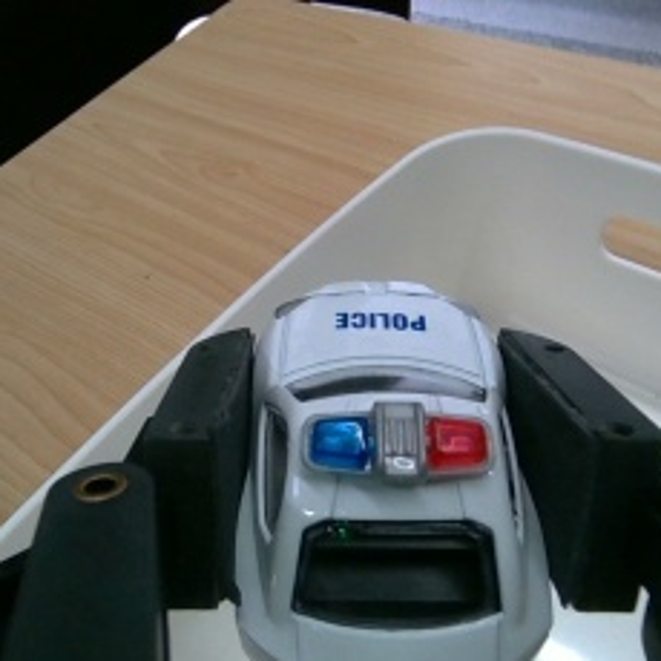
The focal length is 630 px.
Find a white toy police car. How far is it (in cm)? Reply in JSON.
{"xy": [395, 581], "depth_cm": 7.5}
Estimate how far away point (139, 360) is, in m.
0.308
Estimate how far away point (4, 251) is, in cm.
37.8
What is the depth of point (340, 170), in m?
0.375
